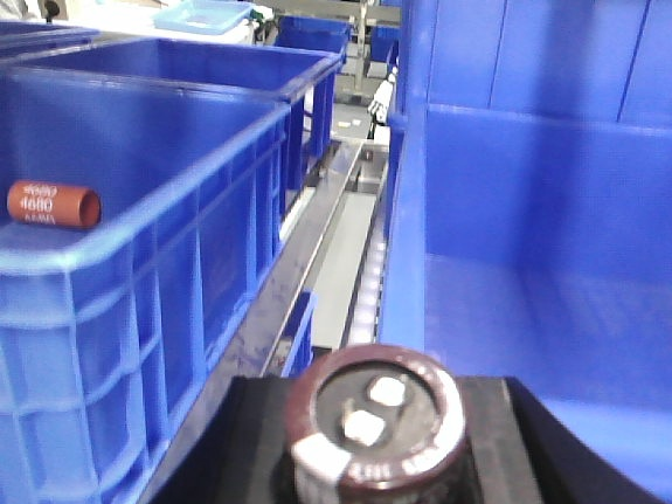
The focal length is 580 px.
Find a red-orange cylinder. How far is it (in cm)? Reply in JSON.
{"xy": [53, 205], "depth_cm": 60.9}
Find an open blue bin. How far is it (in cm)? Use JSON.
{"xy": [561, 199], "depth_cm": 59.5}
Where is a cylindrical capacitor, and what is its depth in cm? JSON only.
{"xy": [376, 449], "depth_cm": 8.3}
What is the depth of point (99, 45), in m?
0.83
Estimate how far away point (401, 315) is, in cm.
22.7
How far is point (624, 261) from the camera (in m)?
0.61
